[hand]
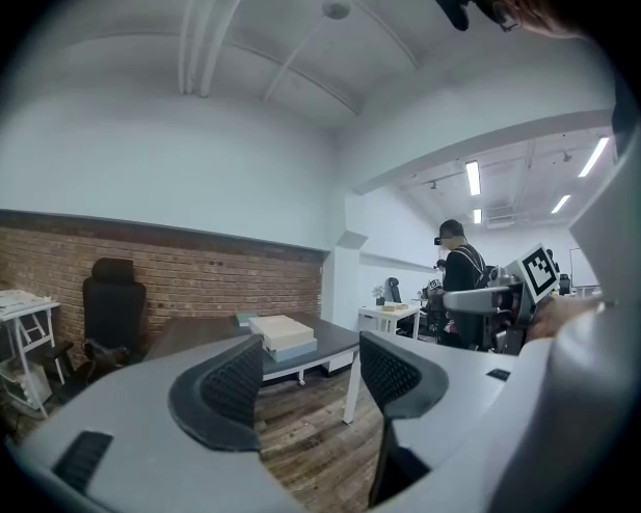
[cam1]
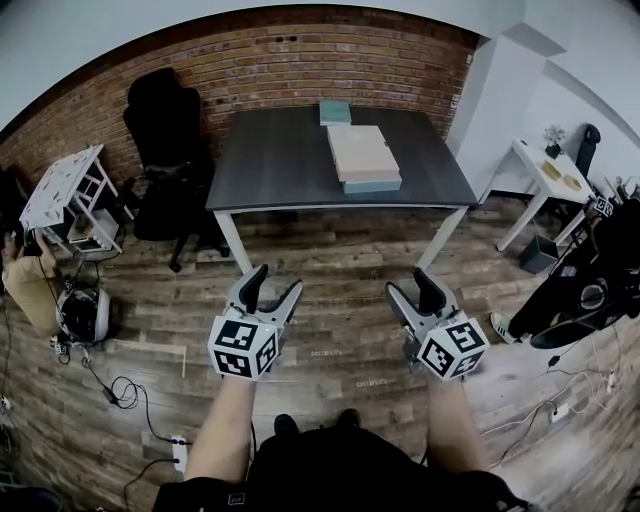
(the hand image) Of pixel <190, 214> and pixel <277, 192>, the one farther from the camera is pixel <277, 192>.
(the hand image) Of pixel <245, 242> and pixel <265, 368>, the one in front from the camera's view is pixel <265, 368>.
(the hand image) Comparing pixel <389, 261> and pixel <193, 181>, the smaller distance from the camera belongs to pixel <193, 181>.
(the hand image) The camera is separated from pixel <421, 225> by 13 ft.
